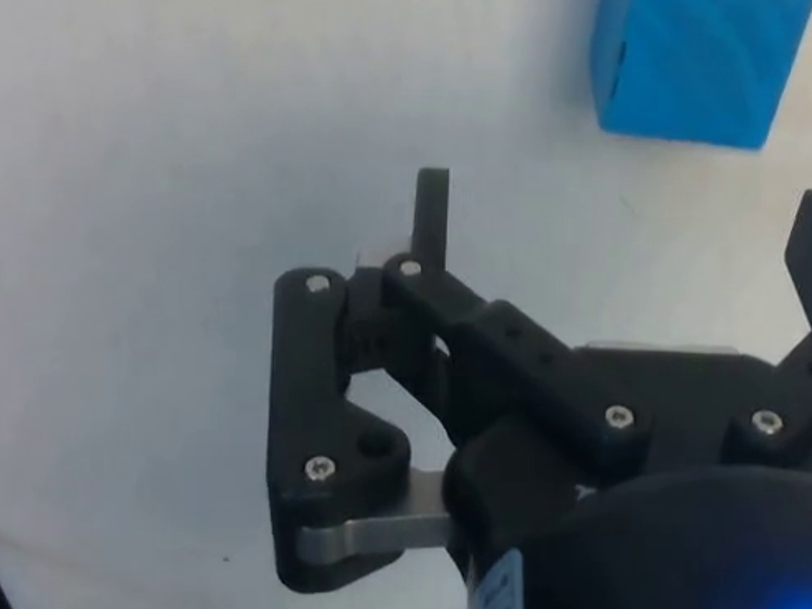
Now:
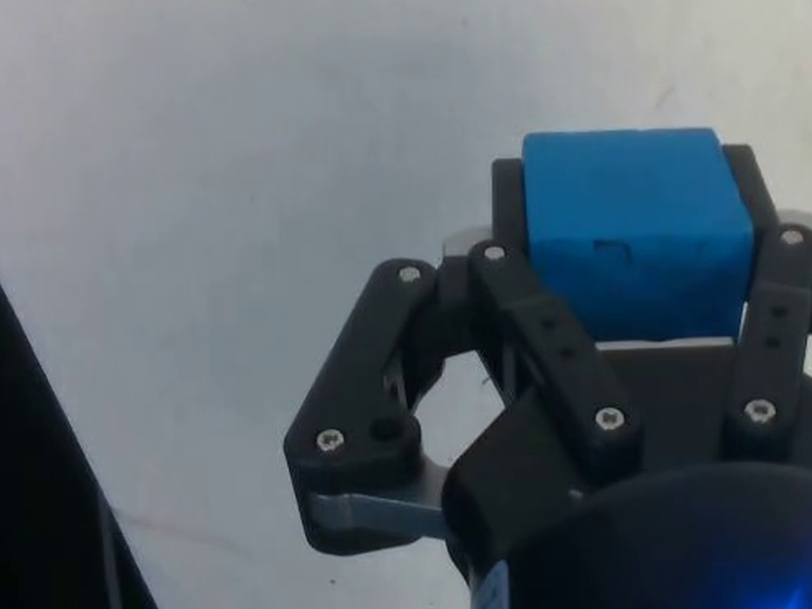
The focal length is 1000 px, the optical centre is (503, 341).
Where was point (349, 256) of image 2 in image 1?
[234, 65]
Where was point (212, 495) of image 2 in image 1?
[65, 434]
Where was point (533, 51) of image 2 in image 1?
out of view
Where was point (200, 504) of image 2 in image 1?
[50, 446]
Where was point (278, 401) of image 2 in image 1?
[146, 294]
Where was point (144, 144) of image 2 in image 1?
out of view
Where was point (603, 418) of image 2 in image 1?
moved
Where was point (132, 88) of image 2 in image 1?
out of view
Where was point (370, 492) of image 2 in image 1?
moved
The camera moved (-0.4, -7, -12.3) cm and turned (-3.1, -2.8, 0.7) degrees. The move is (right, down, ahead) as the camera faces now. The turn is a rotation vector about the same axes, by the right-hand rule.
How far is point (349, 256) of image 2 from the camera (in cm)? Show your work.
Same point in image 1: (234, 65)
Lens distortion: small
With the camera's turn undone = (234, 65) rotated by (3.1, 2.8, -0.7) degrees = (278, 13)
Disparity in y = 13 - 256 = -243 px
Pixels from centre = 13 - 341 = -328 px
Depth = (focal length * move down - pixels from centre * move ahead) / disparity = (1000 * (-7) - (-328) * (-12.3)) / (-243) = (-7000 - 4034.4) / (-243) = -11034.4 / (-243) = 45.4 cm
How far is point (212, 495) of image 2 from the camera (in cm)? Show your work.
Same point in image 1: (65, 434)
Lens distortion: small
With the camera's turn undone = (65, 434) rotated by (3.1, 2.8, -0.7) degrees = (124, 383)
Disparity in y = 383 - 495 = -112 px
Pixels from centre = 383 - 341 = 42 px
Depth = (focal length * move down - pixels from centre * move ahead) / disparity = (1000 * (-7) - 42 * (-12.3)) / (-112) = (-7000 - (-516.6)) / (-112) = -6483.4 / (-112) = 57.9 cm
